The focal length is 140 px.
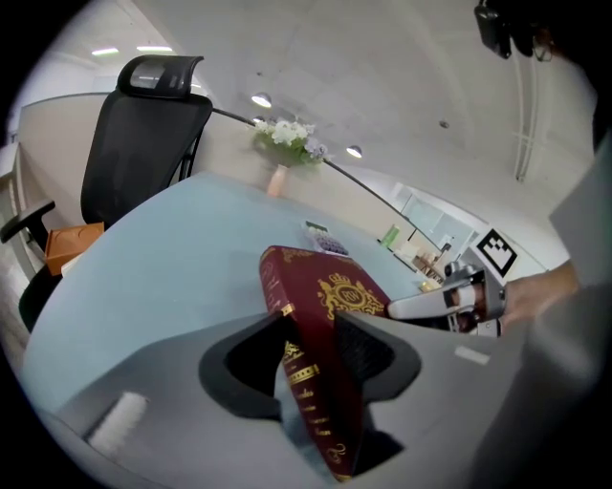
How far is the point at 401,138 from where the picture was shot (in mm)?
3236

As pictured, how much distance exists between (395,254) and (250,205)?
776mm

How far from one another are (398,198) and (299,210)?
511.1 cm

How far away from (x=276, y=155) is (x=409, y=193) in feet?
18.503

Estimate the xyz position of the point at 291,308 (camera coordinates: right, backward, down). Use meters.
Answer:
(-0.014, -0.117, 0.059)

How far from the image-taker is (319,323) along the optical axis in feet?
0.381

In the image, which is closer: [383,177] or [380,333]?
[380,333]

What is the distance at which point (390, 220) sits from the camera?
40.91 inches

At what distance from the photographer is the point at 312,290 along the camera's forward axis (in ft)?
0.448

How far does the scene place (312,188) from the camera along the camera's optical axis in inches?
27.33

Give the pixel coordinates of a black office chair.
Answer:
(143, 135)

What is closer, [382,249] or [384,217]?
[382,249]

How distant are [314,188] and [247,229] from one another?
1.710 feet

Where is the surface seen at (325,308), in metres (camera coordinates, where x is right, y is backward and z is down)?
(0.017, -0.127, 0.065)

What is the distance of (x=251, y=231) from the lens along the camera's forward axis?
26.2 cm

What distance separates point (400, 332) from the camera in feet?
0.202

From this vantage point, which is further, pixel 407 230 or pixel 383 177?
pixel 383 177

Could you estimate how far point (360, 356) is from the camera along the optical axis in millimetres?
74
